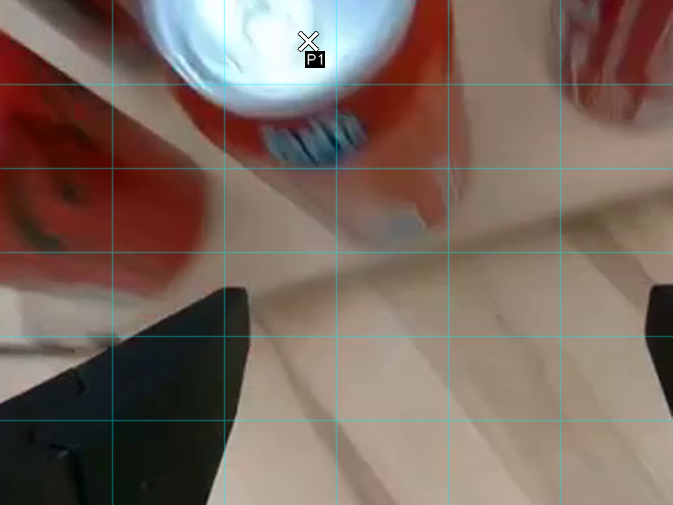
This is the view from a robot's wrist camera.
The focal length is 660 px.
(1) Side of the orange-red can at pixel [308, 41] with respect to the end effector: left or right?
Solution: left
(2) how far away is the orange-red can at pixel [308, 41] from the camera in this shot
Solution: 131 millimeters
